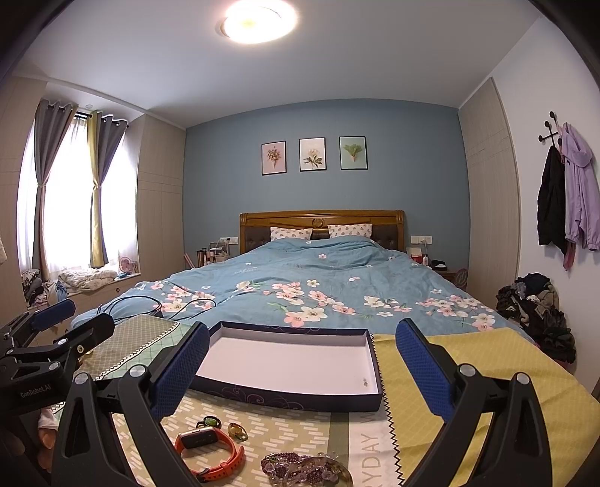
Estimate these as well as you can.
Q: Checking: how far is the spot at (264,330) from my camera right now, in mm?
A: From the viewpoint of this photo, the spot at (264,330) is 436 millimetres away.
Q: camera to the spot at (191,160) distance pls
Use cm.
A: From where the picture was taken, the spot at (191,160) is about 268.4 centimetres away.
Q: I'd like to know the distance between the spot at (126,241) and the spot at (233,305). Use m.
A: Straight-line distance, the spot at (126,241) to the spot at (233,305): 2.261 metres.
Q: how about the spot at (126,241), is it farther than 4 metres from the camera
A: No.
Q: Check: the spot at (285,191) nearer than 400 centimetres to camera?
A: Yes.
